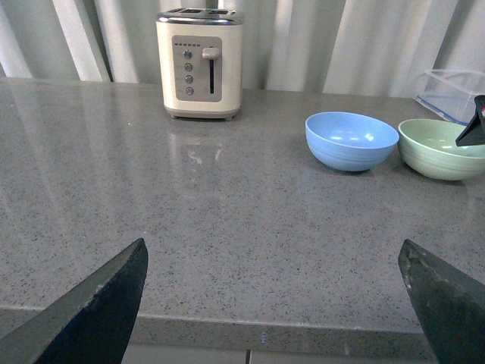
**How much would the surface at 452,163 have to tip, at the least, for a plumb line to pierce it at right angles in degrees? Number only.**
76

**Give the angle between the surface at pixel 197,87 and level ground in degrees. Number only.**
88

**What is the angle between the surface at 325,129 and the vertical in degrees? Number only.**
26

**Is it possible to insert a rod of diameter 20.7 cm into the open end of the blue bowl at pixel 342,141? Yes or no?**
No

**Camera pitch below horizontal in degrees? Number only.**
31

